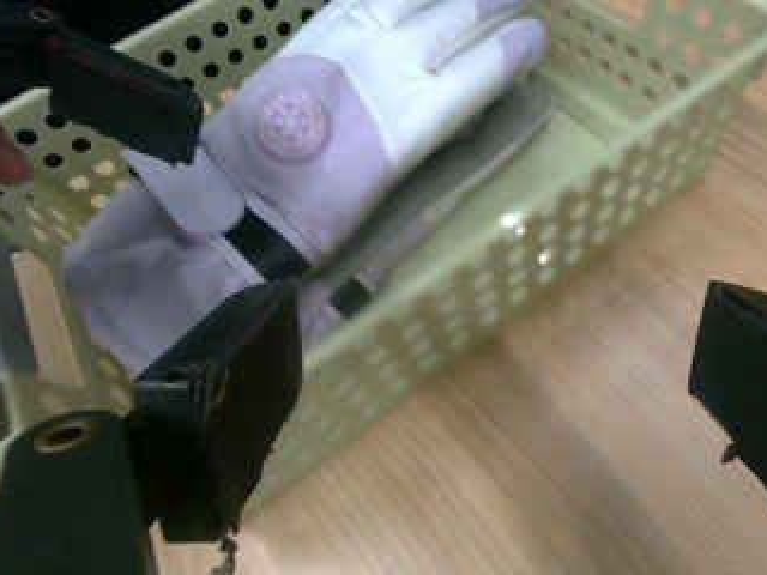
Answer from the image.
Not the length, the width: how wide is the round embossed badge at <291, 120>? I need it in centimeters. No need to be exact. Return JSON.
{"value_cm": 3}
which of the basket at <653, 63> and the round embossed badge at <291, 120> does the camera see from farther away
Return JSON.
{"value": "basket"}
